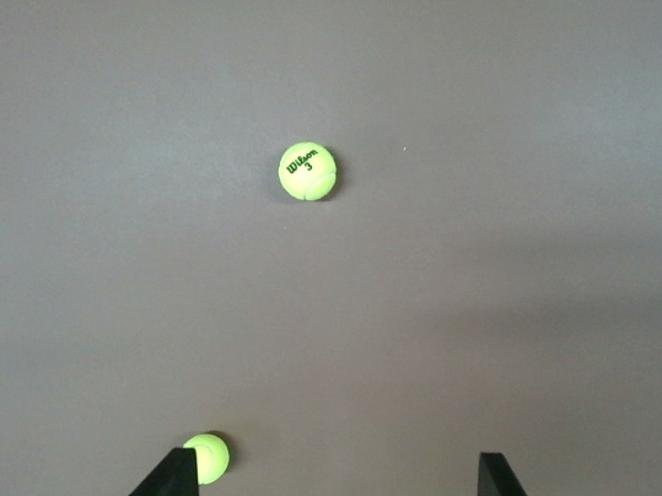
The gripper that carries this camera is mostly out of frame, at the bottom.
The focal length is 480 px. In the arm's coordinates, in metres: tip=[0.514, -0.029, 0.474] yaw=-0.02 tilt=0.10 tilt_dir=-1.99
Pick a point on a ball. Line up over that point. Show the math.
Ball: pixel (308, 170)
Going straight down, the gripper lands at: (374, 281)
Error right in the picture ~ -0.071 m
Error up in the picture ~ 0.141 m
Picture right, in the arm's axes = (cos(yaw), sin(yaw)) = (cos(-0.02), sin(-0.02)) = (1.000, -0.020)
Picture up, in the arm's axes = (-sin(yaw), cos(yaw)) = (0.020, 1.000)
Move = error right * picture right + error up * picture up = -0.071 * (1.000, -0.020) + 0.141 * (0.020, 1.000) = (-0.068, 0.142) m
Target = tip + move = (0.514, -0.029) + (-0.068, 0.142) = (0.446, 0.113) m
Length of the move = sqrt((-0.068)**2 + 0.142**2) = 0.157 m
Lined up already (within 0.02 m)? 0.157 >= 0.02, so no
